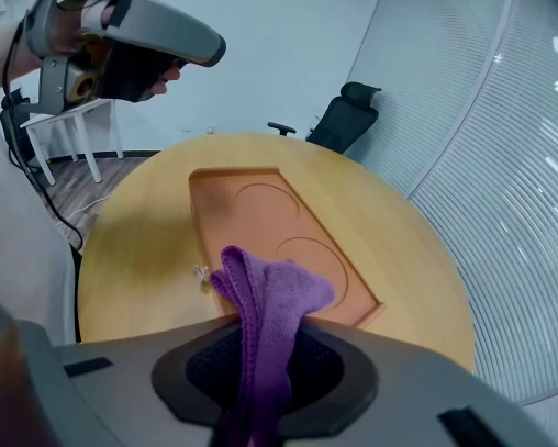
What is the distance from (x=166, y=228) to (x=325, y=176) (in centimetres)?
47.2

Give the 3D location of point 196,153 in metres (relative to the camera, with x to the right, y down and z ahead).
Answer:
(-0.221, -0.192, 0.403)

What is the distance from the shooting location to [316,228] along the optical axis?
217mm

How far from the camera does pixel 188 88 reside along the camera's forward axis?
1258 millimetres

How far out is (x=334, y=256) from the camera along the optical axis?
19.4 centimetres

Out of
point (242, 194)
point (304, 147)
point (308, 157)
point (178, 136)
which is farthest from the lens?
point (178, 136)

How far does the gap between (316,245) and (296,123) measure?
6.293 ft

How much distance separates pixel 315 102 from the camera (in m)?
1.55

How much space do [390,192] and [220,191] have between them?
28.32 inches

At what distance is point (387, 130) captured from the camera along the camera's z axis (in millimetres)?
919

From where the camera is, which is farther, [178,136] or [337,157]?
[178,136]

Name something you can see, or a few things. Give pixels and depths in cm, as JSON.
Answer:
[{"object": "box", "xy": [265, 215], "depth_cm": 20.7}, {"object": "folds", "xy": [269, 310], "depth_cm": 7.6}]

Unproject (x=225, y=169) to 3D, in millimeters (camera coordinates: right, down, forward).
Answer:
(-77, -79, 230)

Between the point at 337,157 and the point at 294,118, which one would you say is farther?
the point at 294,118

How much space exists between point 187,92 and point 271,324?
2.03 meters

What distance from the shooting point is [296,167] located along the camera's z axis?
503mm

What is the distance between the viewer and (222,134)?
21.44 inches

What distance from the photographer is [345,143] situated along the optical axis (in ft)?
3.44
